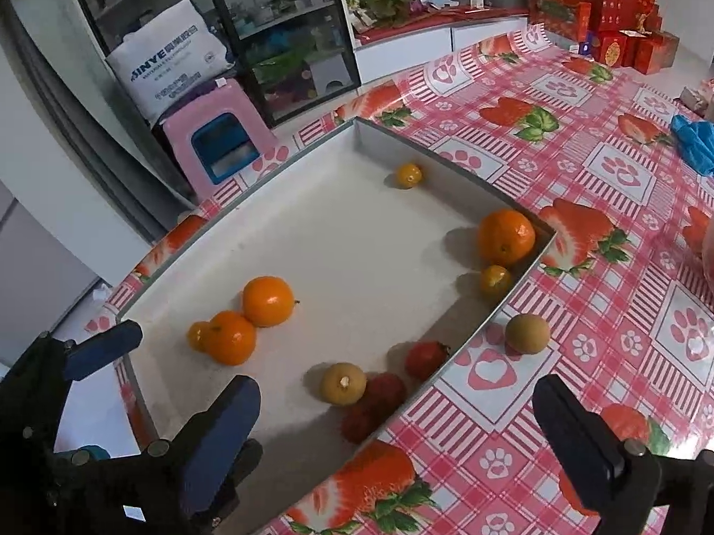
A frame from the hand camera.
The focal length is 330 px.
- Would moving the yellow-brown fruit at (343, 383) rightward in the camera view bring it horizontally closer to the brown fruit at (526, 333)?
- Yes.
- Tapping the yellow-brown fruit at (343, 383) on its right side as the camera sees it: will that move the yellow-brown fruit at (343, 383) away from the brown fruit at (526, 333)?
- Yes.
